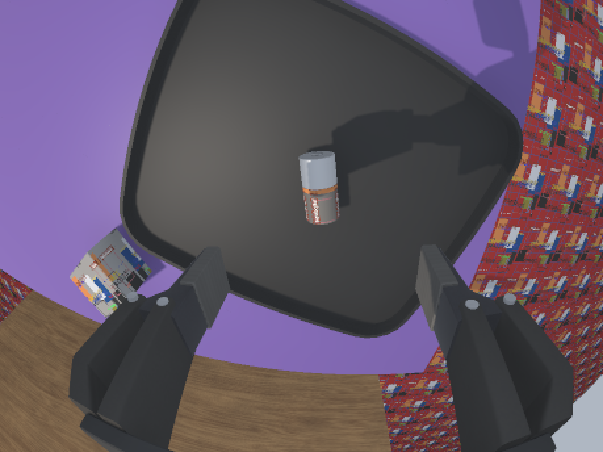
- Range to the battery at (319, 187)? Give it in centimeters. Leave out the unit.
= 19.4
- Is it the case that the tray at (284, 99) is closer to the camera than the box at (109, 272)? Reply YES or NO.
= YES
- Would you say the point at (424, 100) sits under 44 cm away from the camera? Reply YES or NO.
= YES
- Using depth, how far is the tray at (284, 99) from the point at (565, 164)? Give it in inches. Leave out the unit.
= 52.2
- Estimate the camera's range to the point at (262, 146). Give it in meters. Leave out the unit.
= 0.210
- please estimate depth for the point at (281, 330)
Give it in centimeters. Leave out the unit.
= 30.8
